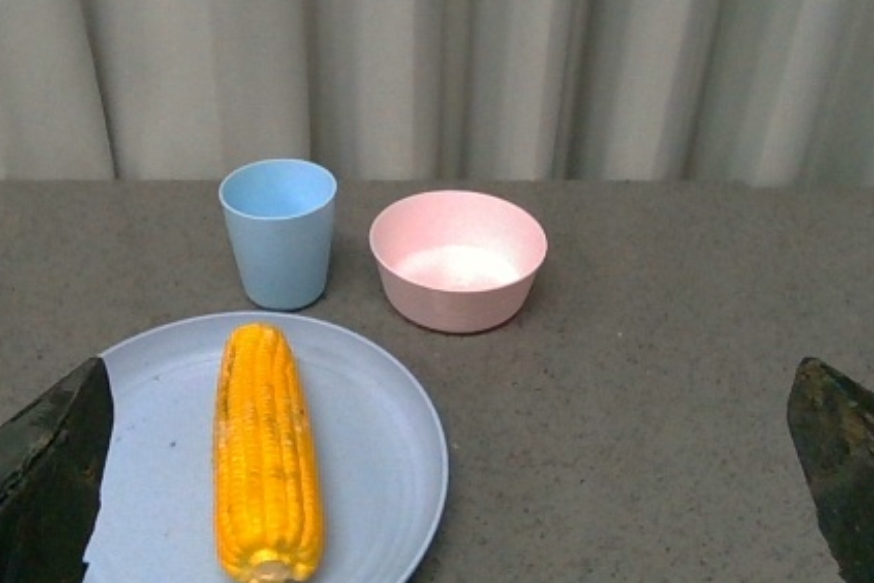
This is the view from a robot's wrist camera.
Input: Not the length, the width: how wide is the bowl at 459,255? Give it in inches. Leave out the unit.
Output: 4.4
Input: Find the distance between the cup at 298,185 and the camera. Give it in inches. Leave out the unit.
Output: 22.8
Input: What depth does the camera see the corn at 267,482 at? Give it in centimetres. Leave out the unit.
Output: 37.3
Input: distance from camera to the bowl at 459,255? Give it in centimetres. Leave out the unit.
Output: 60.7
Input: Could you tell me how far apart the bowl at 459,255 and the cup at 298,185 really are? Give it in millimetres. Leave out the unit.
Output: 130
